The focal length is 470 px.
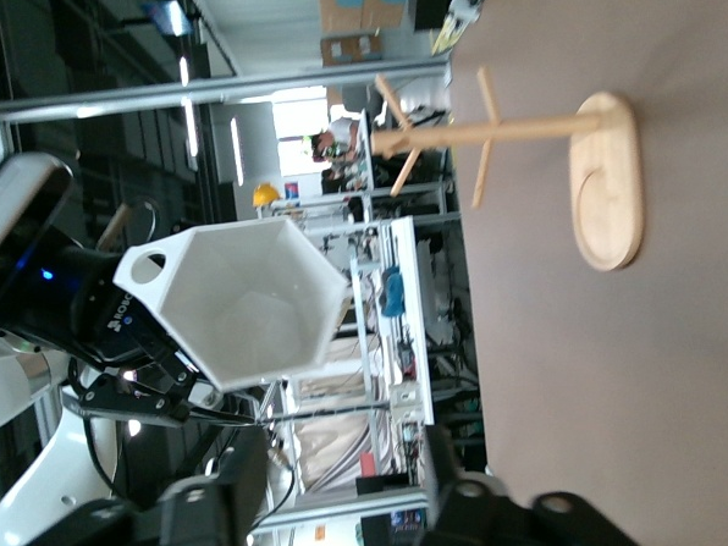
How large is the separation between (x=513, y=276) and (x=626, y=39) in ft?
1.775

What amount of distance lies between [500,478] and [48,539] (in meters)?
1.375

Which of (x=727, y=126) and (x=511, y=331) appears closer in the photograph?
(x=727, y=126)

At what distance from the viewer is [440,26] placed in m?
1.132

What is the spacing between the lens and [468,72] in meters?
1.126

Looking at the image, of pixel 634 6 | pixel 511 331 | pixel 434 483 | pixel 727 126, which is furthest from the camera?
pixel 511 331

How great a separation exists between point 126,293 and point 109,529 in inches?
9.26

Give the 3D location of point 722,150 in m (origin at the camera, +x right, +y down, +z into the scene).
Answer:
(0.326, -0.111, 0.420)

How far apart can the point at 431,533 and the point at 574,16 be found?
0.726 metres

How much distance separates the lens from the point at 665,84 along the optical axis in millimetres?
482

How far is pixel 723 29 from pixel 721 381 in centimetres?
32.7

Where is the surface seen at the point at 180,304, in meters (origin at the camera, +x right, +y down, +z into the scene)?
(-0.092, 0.016, 0.238)

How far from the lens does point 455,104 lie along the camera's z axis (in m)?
1.281

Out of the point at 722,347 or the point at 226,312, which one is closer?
the point at 226,312

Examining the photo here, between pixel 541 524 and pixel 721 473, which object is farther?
pixel 721 473

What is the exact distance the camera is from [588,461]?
2.498 feet

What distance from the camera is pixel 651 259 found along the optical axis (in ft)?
1.770

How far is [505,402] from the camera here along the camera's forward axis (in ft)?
3.831

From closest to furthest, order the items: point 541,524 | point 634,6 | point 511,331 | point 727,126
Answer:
point 541,524
point 727,126
point 634,6
point 511,331

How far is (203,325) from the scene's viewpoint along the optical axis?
0.800 ft

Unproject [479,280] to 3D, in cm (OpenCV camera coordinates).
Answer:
(31.1, 2.0, 126.8)

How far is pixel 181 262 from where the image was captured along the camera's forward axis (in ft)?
0.782

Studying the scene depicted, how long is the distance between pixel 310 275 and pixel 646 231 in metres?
0.465
